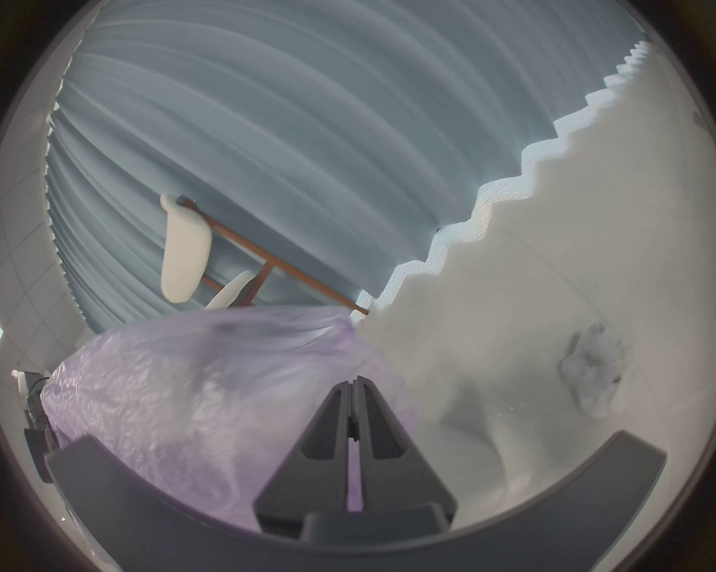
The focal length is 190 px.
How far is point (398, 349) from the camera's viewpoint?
1.607 feet

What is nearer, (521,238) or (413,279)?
(521,238)

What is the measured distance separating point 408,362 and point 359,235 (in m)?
0.409

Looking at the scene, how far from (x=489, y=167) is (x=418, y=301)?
0.437 m

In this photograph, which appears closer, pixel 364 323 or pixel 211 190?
pixel 211 190

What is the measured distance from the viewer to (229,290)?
40.4cm

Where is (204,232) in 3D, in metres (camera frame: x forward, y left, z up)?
(0.488, 0.476, 0.167)

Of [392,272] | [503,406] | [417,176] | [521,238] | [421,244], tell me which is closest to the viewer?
[503,406]

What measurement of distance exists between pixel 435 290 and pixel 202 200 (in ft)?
2.479

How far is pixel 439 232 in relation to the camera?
1.955ft

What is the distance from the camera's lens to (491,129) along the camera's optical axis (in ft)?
1.066

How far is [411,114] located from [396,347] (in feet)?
2.008

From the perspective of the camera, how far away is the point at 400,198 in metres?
0.523

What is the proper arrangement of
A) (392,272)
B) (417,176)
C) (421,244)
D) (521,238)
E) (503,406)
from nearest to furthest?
(503,406)
(521,238)
(417,176)
(421,244)
(392,272)

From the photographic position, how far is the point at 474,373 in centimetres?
29.6

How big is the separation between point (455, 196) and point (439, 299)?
270 mm

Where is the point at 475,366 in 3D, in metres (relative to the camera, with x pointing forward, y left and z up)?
(0.301, -0.209, -0.142)

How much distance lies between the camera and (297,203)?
0.536 meters

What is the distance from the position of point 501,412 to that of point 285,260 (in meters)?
0.675

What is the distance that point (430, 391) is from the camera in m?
0.344

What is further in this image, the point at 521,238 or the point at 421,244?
the point at 421,244

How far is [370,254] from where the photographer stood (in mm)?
641

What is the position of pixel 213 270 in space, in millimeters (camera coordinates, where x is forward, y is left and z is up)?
(675, 590, 68)
